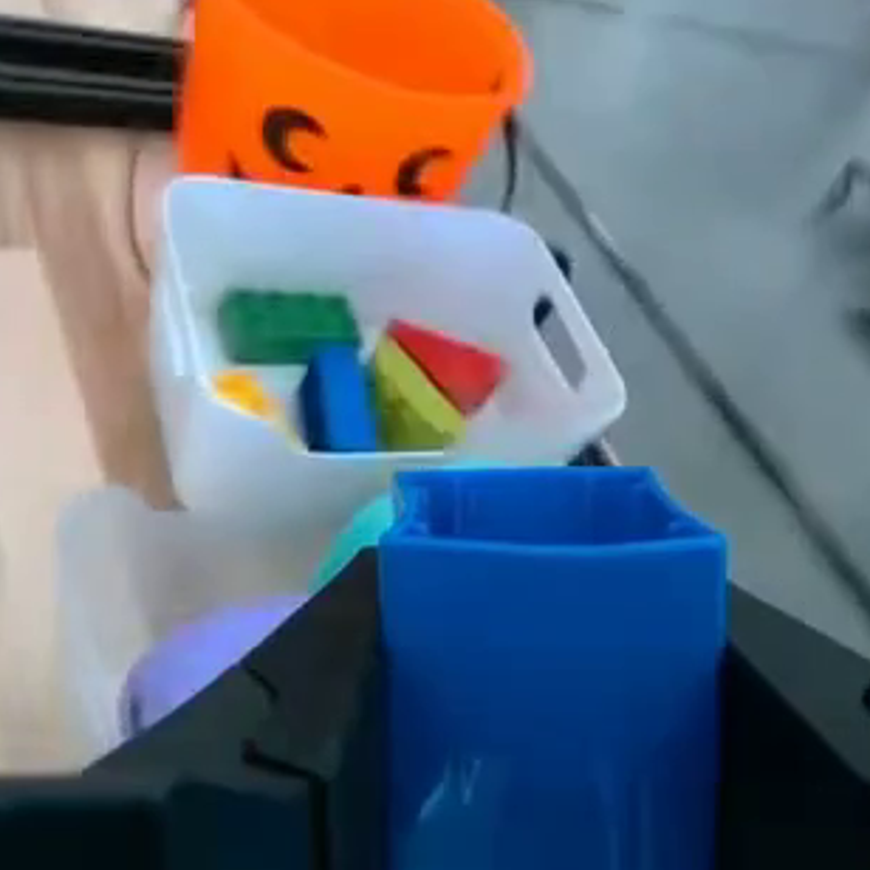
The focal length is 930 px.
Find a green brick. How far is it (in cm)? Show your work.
Position in the image: (278, 323)
Edges: (218, 326), (357, 326)
Apparent size = 357 − 218 = 139 px
Physical size ≈ 6.8 cm
Depth = focal length × physical size ÷ apparent size = 930 × 6.8 ÷ 139 = 45.5 cm
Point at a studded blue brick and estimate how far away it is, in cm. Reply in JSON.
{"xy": [334, 388], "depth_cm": 42.0}
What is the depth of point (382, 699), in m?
0.083
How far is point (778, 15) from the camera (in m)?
4.182
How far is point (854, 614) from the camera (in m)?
1.931
